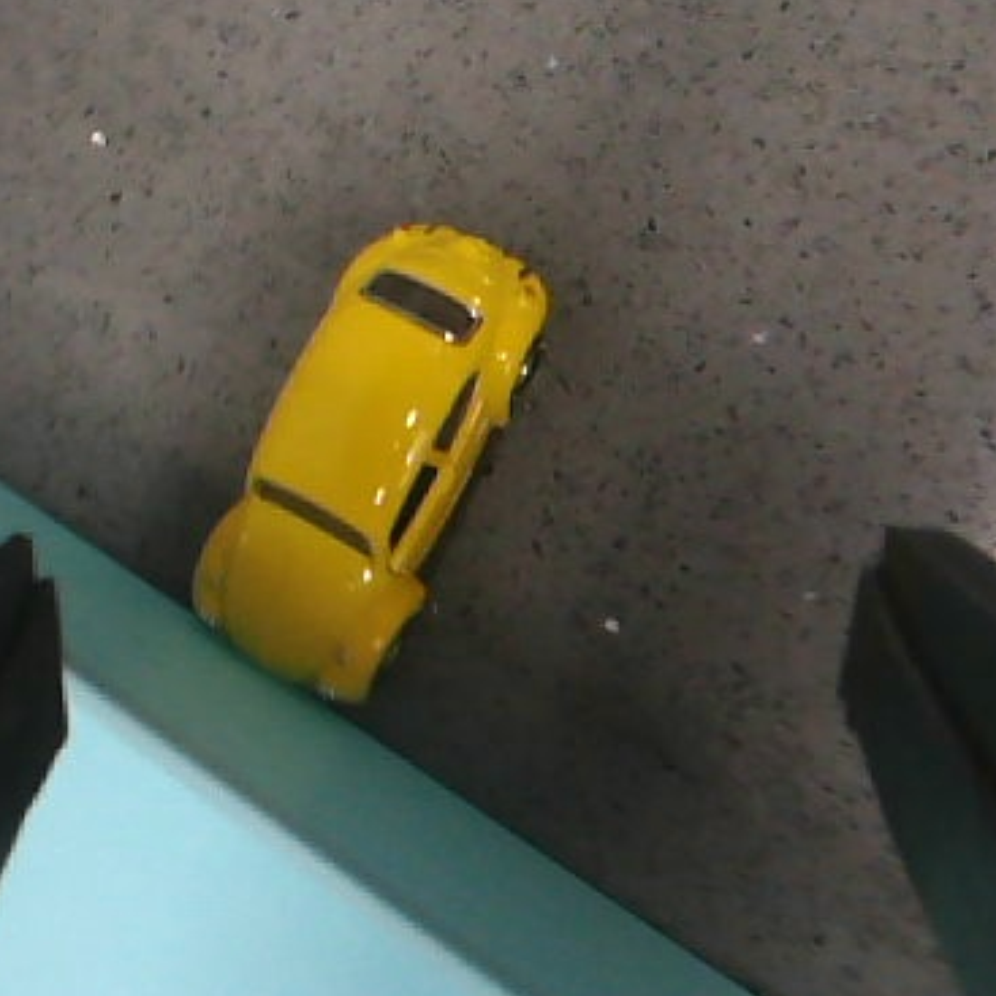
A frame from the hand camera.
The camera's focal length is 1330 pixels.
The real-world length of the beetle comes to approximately 10.6 centimeters.
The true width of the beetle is 4.7 centimeters.
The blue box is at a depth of 30.4 centimeters.
